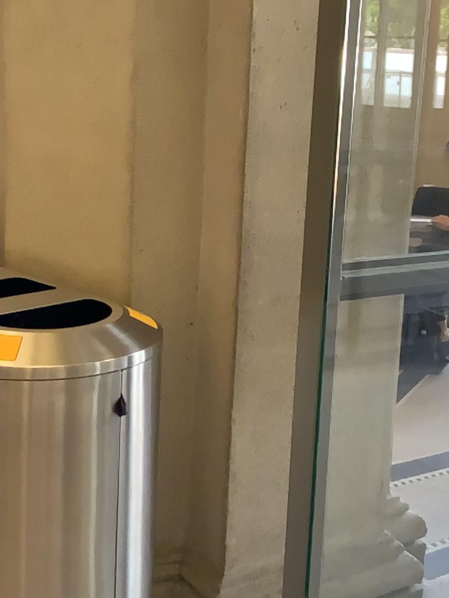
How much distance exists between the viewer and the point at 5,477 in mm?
1814

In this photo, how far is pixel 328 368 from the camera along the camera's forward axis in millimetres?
1925

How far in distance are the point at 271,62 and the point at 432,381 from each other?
3.03 metres

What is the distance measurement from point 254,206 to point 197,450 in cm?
67

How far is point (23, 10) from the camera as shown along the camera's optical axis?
7.98 ft

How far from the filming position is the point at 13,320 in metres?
1.98

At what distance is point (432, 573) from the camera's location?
3.04 m

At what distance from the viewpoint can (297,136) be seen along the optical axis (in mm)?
2203

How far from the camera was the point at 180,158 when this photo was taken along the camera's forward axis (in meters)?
2.30

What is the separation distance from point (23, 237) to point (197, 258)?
0.55 meters

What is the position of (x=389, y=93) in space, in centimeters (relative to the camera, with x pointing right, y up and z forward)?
(42, 53, 235)

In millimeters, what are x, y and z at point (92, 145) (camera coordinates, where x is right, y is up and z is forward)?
(-334, 388, 2340)

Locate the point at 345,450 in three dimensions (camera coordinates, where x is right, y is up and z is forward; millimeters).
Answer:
(326, -408, 2532)

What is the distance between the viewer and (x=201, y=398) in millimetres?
2422

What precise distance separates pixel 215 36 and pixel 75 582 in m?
1.26

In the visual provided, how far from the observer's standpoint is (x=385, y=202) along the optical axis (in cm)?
243
